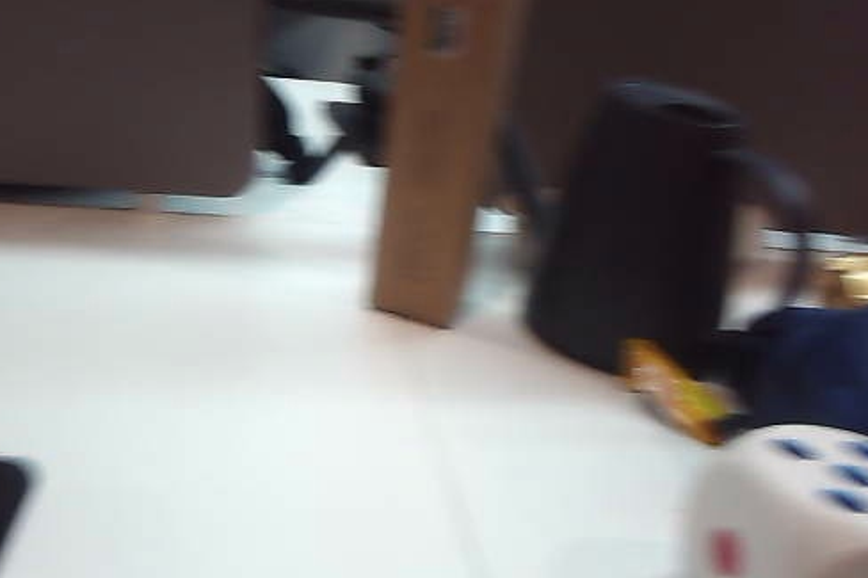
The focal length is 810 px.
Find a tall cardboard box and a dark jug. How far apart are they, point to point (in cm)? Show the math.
Tall cardboard box: at (466, 6), depth ≈ 49.2 cm
Dark jug: at (635, 256), depth ≈ 52.7 cm
Gap across the image ≈ 18.6 cm
Depth gap = 52.7 - 49.2 = 3.5 cm
Distance = sqrt(gap across the image^2 + depth gap^2) = sqrt(18.6^2 + 3.5^2) = 18.9 cm
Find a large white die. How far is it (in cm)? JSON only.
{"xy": [797, 521], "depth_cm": 29.6}
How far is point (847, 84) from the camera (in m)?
0.77
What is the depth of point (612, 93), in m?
0.52
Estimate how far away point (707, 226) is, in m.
0.51
